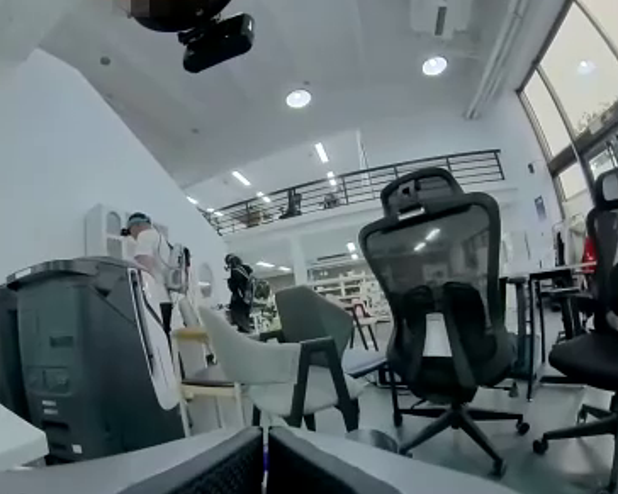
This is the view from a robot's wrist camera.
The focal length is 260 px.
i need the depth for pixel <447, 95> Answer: Around 5.348 metres
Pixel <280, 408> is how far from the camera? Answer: Around 0.656 metres
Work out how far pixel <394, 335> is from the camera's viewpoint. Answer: Around 1.028 metres
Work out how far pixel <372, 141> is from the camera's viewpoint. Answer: Around 6.262 metres
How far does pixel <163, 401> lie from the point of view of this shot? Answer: Around 0.969 metres
